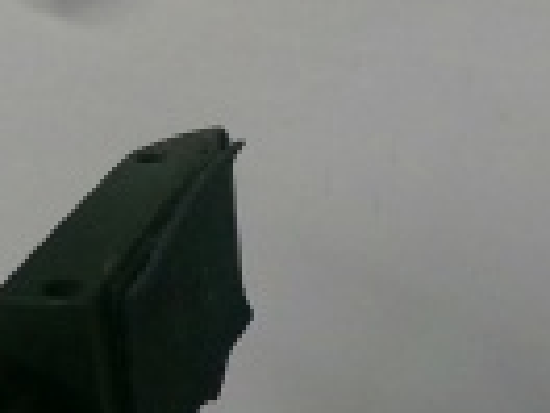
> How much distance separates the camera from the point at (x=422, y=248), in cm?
15.0 cm.
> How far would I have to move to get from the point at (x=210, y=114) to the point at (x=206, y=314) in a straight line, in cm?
9.4 cm.
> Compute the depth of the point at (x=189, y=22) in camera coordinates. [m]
0.201 m.
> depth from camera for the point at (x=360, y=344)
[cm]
14.3 cm.
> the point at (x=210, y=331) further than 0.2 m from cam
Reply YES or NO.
NO.
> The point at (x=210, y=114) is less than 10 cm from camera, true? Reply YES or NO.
NO.
